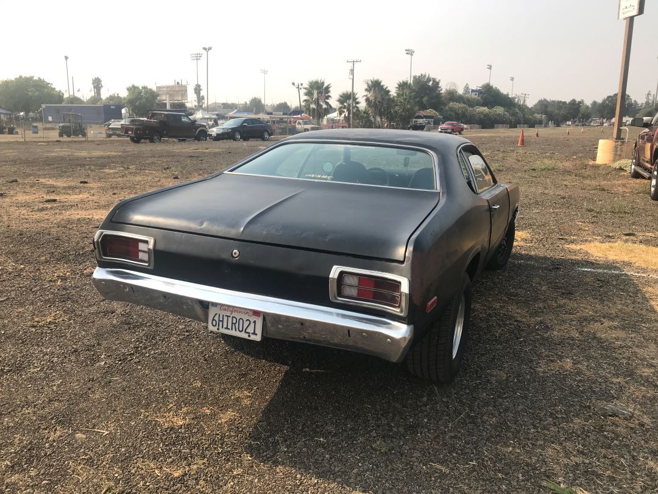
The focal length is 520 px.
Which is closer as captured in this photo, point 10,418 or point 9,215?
point 10,418

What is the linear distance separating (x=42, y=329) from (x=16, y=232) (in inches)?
140

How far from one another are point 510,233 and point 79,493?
4.55 meters

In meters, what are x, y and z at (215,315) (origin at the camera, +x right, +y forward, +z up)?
(-0.58, 2.67, -0.35)

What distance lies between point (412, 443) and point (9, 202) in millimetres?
8706

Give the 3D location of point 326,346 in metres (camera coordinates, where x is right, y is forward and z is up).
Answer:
(-0.01, 2.53, -0.48)

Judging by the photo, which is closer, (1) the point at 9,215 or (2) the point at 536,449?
(2) the point at 536,449

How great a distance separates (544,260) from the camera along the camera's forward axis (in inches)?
228

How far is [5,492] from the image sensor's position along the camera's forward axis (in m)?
2.17

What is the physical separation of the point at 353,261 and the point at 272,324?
1.67 feet

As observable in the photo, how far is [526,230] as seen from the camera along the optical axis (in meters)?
7.32

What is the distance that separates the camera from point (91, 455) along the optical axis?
7.89 feet

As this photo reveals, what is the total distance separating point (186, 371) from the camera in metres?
3.21

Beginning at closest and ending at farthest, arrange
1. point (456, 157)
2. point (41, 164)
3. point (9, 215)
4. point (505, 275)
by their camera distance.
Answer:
point (456, 157) → point (505, 275) → point (9, 215) → point (41, 164)

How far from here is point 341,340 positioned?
2445 millimetres

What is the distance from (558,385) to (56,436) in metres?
2.74

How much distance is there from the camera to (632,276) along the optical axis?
17.0 ft

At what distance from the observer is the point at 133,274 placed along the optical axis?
9.50 feet

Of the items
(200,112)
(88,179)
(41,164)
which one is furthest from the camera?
(200,112)

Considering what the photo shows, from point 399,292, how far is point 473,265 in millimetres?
1320

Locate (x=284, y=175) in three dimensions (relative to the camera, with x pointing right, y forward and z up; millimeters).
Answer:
(-317, 3709, 507)

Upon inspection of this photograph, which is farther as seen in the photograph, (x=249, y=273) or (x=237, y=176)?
(x=237, y=176)

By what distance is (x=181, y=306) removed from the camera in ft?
8.96
